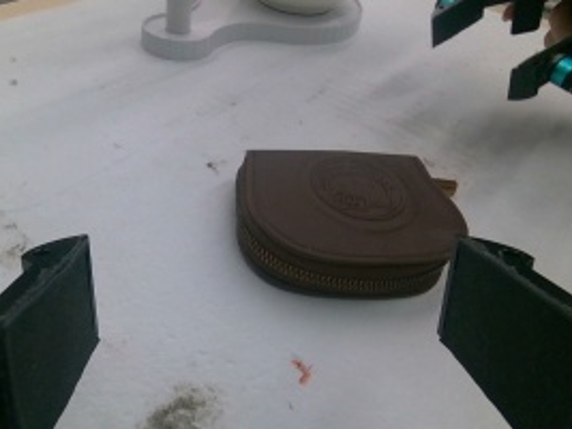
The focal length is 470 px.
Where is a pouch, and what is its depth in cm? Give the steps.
Pixel: (348, 222)
Edge pixels: (236, 224), (465, 224)
Size in the image = 465 - 236 = 229 px
True size ≈ 10.9 cm
Depth = focal length · true size / size in the image = 470 · 10.9 / 229 = 22.4 cm
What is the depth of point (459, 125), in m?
0.342
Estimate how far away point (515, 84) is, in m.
0.269
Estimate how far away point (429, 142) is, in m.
0.320
